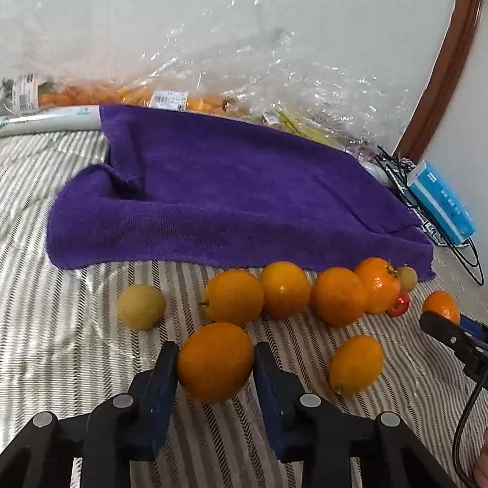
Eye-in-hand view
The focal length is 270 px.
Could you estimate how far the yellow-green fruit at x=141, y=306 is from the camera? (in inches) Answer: Approx. 5 in
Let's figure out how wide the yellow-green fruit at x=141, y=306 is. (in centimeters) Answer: Approx. 3 cm
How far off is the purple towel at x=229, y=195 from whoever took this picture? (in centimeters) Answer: Approx. 24 cm
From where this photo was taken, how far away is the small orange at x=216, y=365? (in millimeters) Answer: Approx. 98 mm
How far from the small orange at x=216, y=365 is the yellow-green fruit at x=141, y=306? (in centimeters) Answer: Approx. 5 cm
